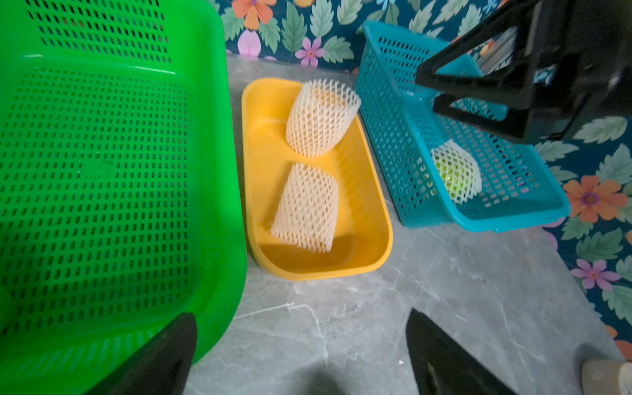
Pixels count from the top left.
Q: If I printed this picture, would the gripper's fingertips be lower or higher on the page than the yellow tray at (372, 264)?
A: lower
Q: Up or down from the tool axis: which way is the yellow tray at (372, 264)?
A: down
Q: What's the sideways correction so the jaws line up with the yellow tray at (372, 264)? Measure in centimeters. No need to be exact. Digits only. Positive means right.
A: +7
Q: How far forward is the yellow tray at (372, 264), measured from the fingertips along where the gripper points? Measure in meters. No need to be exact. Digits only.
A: 0.11
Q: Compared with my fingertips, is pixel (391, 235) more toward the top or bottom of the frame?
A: top
